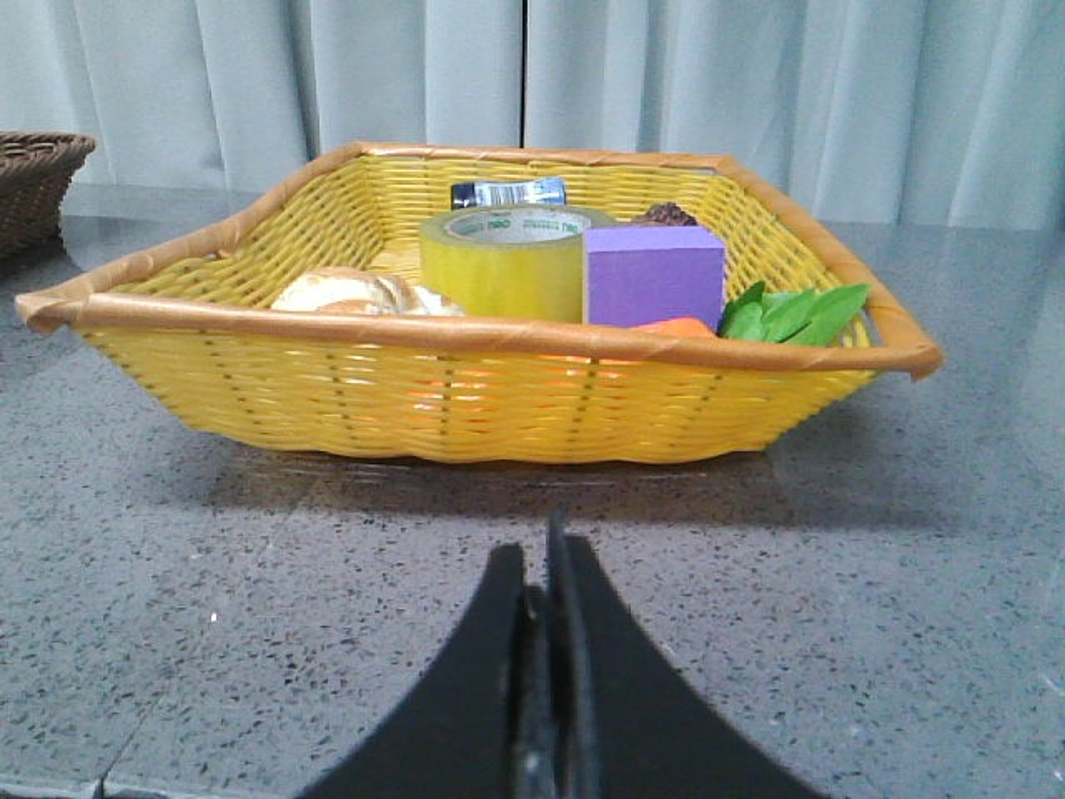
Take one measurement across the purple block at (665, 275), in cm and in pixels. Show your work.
Physical span: about 6.0 cm
Endpoints: (586, 273), (726, 278)
Apparent span = sqrt((726 - 586)^2 + (278 - 273)^2) = 140 px
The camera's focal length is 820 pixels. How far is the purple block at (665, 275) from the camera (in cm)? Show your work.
Distance from the camera = focal length * physical span / apparent span = 820 * 6.0 / 140 = 35.1 cm
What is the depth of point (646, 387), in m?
0.264
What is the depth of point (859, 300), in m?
0.297
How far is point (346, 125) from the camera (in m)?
0.749
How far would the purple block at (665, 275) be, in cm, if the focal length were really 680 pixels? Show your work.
Distance from the camera = focal length * physical span / apparent span = 680 * 6.0 / 140 = 29.1 cm
